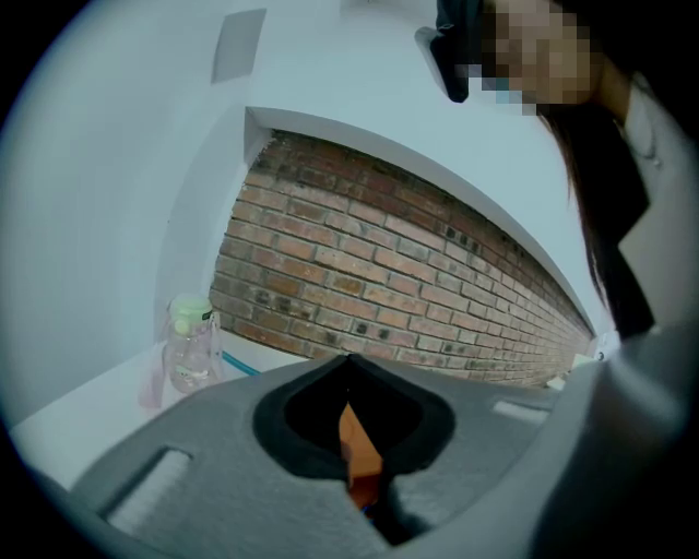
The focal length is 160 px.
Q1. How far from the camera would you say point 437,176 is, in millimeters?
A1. Point 437,176 sits 422 millimeters from the camera.

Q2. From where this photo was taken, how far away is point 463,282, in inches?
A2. Seen from the camera, point 463,282 lies at a depth of 22.1 inches.

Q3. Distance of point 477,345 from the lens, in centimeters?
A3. Looking through the camera, point 477,345 is about 59.4 centimeters away.

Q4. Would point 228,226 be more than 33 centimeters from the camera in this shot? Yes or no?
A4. Yes.

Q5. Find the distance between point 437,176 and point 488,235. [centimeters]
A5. Between point 437,176 and point 488,235, the distance is 38.4 centimeters.

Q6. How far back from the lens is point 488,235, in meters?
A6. The camera sees point 488,235 at a depth of 0.572 meters.

